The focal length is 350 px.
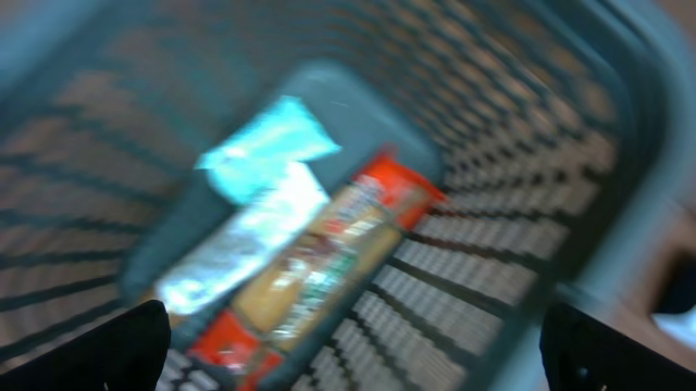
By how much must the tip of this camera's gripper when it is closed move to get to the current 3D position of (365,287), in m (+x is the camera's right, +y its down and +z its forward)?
(0.019, 0.066, 0.293)

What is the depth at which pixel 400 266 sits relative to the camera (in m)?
0.359

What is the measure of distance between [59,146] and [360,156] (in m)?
0.285

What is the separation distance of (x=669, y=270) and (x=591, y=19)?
0.486m

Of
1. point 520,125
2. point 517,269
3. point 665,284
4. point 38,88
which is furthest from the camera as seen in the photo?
point 665,284

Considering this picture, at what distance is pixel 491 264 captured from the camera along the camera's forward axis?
0.239 m

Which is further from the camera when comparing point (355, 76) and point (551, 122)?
point (355, 76)

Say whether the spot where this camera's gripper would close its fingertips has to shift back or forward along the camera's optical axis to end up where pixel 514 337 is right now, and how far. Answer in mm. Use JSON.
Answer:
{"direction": "forward", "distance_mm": 86}

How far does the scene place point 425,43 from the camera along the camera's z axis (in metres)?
0.286

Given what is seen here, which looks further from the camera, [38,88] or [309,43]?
[309,43]

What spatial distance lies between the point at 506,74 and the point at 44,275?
15.15 inches

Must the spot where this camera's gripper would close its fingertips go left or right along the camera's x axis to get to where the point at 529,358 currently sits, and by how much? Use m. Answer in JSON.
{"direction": "right", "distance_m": 0.088}

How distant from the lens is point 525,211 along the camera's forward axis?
245mm

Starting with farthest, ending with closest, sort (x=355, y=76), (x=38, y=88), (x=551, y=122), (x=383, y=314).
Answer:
(x=355, y=76) > (x=383, y=314) > (x=551, y=122) > (x=38, y=88)

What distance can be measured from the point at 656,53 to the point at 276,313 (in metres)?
0.350

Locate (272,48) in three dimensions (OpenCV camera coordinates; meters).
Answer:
(-0.072, -0.139, 0.328)

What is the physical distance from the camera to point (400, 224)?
0.388 metres

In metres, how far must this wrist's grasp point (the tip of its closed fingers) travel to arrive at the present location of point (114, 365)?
0.054

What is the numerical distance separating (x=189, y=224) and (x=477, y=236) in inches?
11.81

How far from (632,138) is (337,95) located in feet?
0.981

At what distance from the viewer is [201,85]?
0.282 metres

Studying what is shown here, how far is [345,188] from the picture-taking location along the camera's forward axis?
401 mm

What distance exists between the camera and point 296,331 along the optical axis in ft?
1.188

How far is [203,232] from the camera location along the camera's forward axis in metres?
0.393

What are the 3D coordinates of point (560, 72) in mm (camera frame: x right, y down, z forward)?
(137, -81, 228)

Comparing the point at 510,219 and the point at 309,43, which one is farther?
the point at 309,43

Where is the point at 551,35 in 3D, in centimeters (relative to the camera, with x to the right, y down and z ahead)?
(12.3, -9.8, 21.3)
